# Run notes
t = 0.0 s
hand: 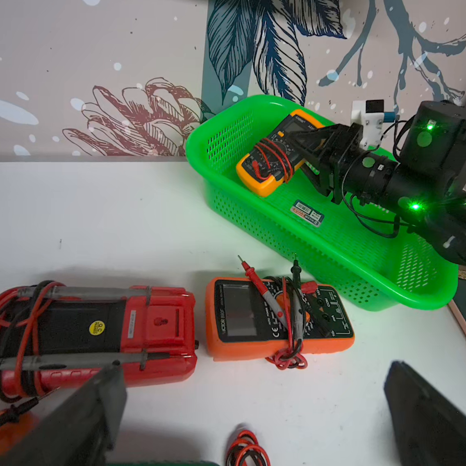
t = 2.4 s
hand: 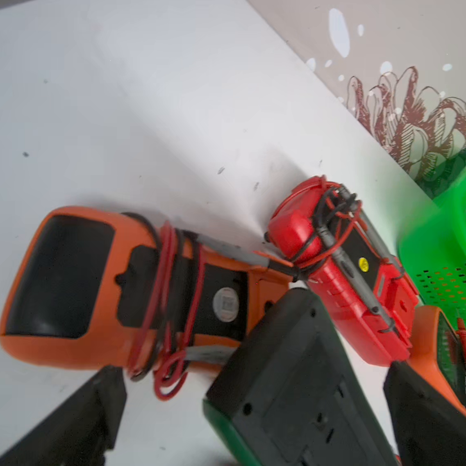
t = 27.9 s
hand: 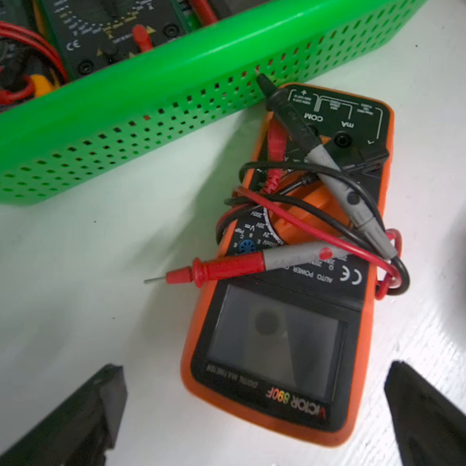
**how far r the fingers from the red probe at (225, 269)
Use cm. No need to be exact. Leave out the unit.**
4

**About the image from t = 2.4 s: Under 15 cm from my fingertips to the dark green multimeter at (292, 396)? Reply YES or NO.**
YES

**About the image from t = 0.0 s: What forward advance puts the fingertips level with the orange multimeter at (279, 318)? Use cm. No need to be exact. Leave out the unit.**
15

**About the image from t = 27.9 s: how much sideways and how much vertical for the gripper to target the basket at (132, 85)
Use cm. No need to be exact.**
left by 4, up by 8

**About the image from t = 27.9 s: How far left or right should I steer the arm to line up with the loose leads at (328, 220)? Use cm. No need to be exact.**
right by 3

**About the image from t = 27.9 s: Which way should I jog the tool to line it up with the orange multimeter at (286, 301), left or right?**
right

